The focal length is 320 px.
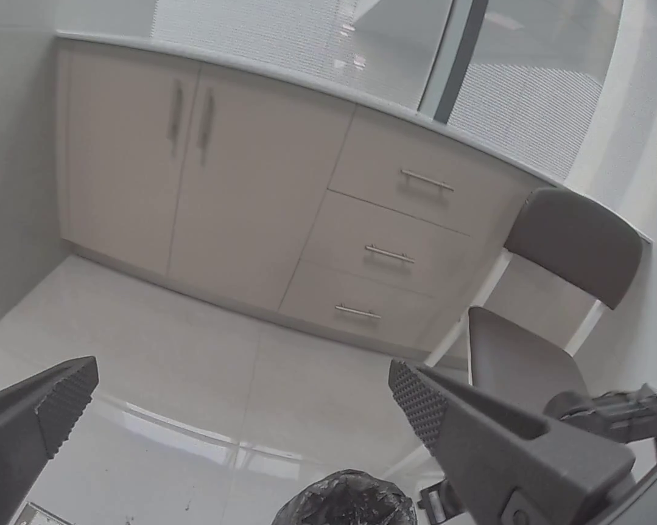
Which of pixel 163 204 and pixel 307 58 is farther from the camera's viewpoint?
pixel 307 58

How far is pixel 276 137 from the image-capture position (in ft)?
2.295

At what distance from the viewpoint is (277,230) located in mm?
846

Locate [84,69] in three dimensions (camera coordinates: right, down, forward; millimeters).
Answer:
(-594, -485, 534)

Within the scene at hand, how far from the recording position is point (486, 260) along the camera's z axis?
0.943 m

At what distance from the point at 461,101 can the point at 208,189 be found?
0.998 metres

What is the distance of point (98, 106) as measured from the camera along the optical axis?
596 millimetres

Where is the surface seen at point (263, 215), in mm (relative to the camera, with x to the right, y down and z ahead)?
(-170, -125, 815)

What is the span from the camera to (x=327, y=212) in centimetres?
82.2

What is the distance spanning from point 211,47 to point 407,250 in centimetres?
102.4

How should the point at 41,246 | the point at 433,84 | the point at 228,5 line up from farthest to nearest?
the point at 433,84 → the point at 228,5 → the point at 41,246

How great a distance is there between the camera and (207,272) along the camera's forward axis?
918mm

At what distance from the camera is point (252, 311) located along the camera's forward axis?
1.090 metres

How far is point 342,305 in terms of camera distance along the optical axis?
1.010 metres

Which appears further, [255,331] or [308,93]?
[255,331]

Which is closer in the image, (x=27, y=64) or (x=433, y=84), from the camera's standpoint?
(x=27, y=64)

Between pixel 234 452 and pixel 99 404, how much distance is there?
360 millimetres

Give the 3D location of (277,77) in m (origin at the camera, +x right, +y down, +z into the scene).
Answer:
(-0.095, -0.409, 0.619)

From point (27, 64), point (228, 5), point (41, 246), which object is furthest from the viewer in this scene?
point (228, 5)

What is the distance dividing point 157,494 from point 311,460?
39.2 cm

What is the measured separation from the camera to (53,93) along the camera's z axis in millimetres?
537

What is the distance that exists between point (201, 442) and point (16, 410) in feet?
2.639

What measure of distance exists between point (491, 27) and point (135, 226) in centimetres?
144.2
